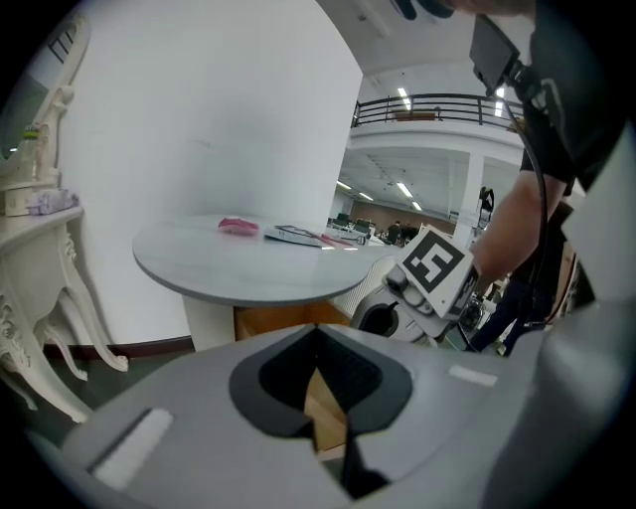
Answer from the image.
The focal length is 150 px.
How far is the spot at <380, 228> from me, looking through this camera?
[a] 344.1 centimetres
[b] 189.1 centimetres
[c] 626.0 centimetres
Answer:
c
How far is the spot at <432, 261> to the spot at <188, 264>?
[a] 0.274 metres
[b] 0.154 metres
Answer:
a
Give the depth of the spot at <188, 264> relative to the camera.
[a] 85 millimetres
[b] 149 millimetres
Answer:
b
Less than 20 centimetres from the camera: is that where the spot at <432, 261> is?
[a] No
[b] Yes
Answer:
b
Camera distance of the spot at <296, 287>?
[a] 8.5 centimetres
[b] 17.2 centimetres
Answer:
b
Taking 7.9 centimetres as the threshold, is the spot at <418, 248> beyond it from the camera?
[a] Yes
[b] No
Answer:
a
